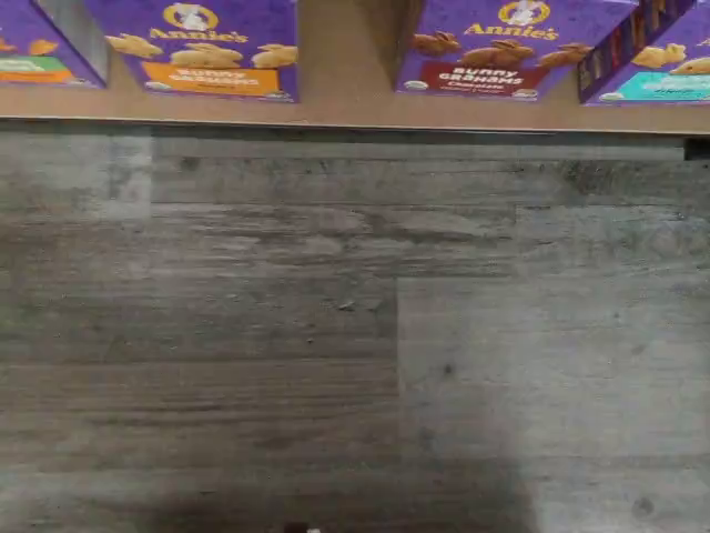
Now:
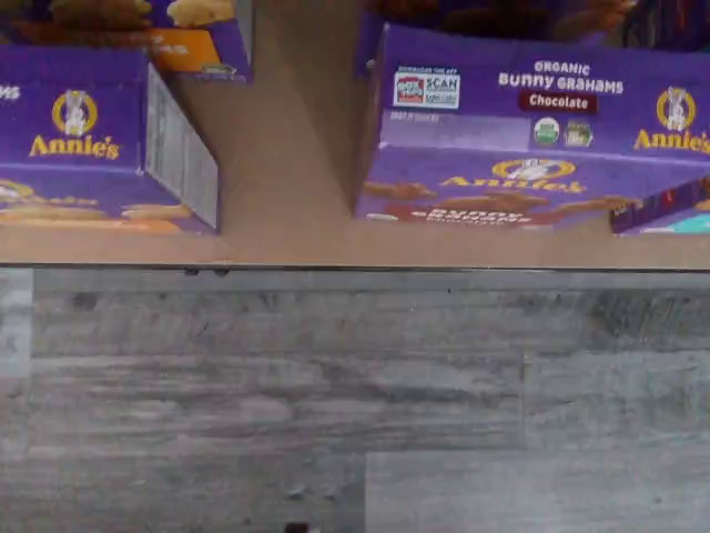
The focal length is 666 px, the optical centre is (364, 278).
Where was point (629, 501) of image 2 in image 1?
[594, 316]
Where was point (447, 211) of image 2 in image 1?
[464, 70]
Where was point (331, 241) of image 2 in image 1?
[377, 108]
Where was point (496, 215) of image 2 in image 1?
[498, 75]
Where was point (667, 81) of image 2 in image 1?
out of view
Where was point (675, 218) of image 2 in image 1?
[621, 77]
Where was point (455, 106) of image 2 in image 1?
out of view
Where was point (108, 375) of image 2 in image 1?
[207, 218]
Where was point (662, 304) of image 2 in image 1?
[619, 171]
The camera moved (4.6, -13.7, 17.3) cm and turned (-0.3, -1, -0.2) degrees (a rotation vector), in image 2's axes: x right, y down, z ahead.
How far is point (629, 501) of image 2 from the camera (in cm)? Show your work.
Match in image 1: (594, 316)
Lens distortion: small
Without the rotation = (594, 316) rotated by (0.3, 1, 0.2) degrees = (607, 314)
Shift in y = 314 - 501 = -187 px
Pixels from centre = 314 - 278 = 36 px
Depth = (focal length * move down - pixels from centre * move ahead) / shift = (666 * (-13.7) - 36 * 17.3) / (-187) = (-9124.2 - 622.8) / (-187) = -9747 / (-187) = 52.1 cm
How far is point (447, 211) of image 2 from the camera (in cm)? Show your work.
Match in image 1: (464, 70)
Lens distortion: small
Without the rotation = (464, 70) rotated by (0.3, 1, 0.2) degrees = (477, 66)
Shift in y = 66 - 211 = -145 px
Pixels from centre = 66 - 278 = -212 px
Depth = (focal length * move down - pixels from centre * move ahead) / shift = (666 * (-13.7) - (-212) * 17.3) / (-145) = (-9124.2 - (-3667.6)) / (-145) = -5456.6 / (-145) = 37.6 cm
